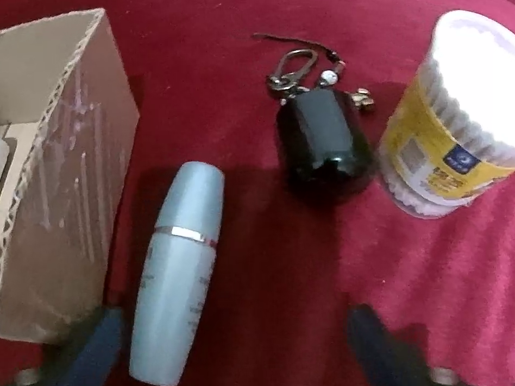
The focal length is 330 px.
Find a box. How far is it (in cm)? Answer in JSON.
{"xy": [69, 188], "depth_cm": 9.8}
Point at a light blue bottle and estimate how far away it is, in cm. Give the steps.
Pixel: (177, 274)
Edge pixels: (143, 265), (209, 282)
Apparent size = sqrt((209 - 143)^2 + (282 - 265)^2) = 68 px
True size ≈ 2.5 cm
Depth = focal length * true size / apparent size = 330 * 2.5 / 68 = 12.1 cm
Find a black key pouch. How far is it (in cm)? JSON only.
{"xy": [325, 144], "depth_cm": 12.6}
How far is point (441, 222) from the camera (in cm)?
14.7
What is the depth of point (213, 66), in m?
0.179
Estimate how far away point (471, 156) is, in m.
0.093
